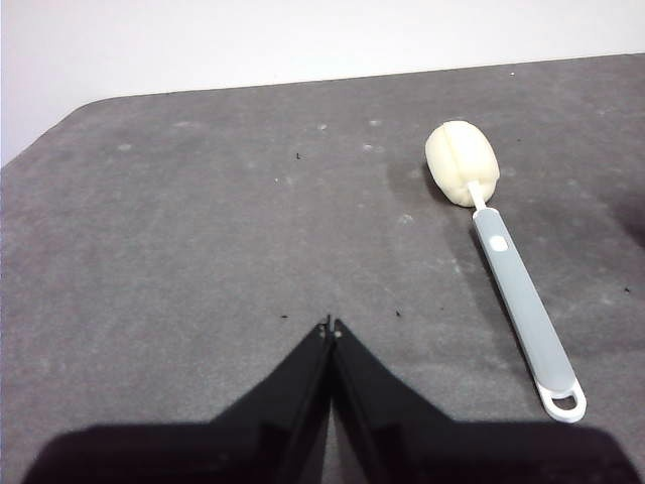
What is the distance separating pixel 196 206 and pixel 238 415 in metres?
0.359

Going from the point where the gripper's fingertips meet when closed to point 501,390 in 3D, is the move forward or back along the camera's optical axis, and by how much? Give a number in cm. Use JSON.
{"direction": "forward", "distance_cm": 10.3}

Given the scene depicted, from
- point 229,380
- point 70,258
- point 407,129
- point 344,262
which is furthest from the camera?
point 407,129

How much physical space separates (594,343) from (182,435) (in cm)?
26.1

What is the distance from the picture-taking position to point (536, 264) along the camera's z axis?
31.6 cm

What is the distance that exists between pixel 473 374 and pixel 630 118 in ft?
1.381

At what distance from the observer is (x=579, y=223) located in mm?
353

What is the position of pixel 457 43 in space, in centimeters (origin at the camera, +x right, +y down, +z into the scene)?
(18.8, -29.4, 67.8)

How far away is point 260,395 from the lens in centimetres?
8.8

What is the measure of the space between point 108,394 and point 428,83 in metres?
0.579

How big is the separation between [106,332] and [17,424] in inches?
2.68

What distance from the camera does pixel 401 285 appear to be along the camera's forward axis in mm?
308

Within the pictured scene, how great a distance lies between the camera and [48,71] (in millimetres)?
682

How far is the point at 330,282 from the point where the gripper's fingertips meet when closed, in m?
0.182

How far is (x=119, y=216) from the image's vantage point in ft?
1.348

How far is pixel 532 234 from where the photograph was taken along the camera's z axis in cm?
34.6

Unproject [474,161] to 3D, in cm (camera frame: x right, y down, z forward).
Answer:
(11.6, -6.5, 36.8)

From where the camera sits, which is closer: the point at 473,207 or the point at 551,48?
the point at 473,207

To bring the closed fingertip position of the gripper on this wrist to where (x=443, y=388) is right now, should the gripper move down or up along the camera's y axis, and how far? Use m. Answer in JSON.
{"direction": "down", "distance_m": 0.049}

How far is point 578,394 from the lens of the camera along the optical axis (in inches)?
8.89

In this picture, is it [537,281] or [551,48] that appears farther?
[551,48]

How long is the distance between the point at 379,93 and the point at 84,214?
16.28 inches

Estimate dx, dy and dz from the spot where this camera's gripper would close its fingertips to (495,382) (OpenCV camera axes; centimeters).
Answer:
(8.6, 4.6, 10.7)

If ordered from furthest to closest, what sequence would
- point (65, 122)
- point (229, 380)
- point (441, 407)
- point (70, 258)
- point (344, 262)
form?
point (65, 122) > point (70, 258) > point (344, 262) > point (229, 380) > point (441, 407)

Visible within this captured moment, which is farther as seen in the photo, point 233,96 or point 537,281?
point 233,96

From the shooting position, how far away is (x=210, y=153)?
0.511 meters

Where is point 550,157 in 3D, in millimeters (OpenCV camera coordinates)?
(214, -83, 446)
